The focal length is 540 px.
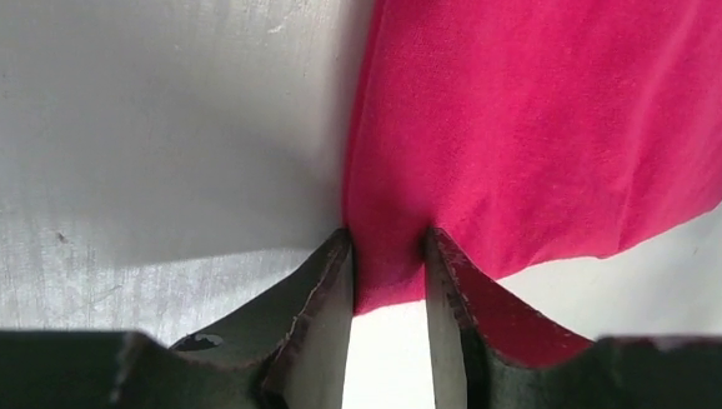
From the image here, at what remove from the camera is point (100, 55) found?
3.99 inches

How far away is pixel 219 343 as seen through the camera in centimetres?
7.5

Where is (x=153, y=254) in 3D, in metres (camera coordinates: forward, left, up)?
(0.129, 0.048, -0.011)

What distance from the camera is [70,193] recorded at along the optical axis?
112mm

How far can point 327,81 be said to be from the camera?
0.414 ft

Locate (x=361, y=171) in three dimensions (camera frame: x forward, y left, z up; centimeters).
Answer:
(13.7, 0.0, 0.8)

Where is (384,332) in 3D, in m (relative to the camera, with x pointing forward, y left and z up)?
(0.193, -0.008, -0.044)

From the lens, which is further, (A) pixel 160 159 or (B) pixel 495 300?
(A) pixel 160 159

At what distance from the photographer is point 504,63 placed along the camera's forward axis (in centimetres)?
13.9

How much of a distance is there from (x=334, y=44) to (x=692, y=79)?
0.153 metres

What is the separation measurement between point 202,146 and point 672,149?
186 mm

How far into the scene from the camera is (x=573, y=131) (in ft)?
0.566

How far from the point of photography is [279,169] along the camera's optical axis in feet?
0.437

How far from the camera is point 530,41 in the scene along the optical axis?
141 mm

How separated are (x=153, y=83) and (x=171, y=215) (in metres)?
0.032

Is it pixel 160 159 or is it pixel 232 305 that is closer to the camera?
pixel 160 159

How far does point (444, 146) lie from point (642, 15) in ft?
0.261

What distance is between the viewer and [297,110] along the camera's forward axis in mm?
127

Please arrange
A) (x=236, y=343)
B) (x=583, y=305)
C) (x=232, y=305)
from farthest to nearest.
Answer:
(x=583, y=305) > (x=232, y=305) > (x=236, y=343)

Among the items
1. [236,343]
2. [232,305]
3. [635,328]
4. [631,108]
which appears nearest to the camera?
[236,343]

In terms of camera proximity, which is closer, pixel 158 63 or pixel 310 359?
pixel 310 359

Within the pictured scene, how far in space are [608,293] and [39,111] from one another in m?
0.274

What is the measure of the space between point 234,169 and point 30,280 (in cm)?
4.7
